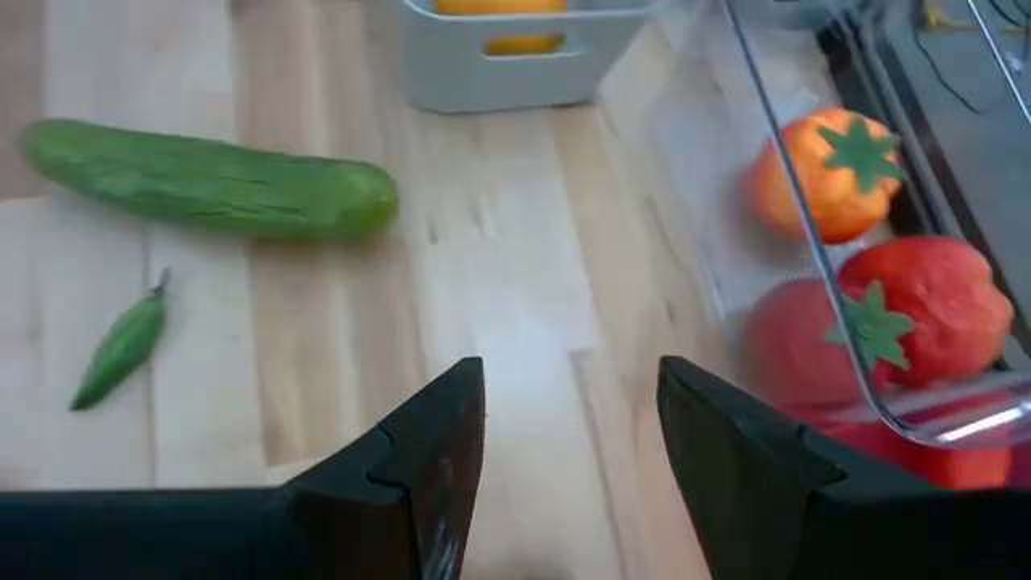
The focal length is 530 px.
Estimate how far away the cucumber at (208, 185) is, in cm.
22.7
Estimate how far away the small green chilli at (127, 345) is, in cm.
22.6
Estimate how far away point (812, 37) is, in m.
0.390
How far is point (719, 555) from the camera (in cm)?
8.0
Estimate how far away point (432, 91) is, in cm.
28.6
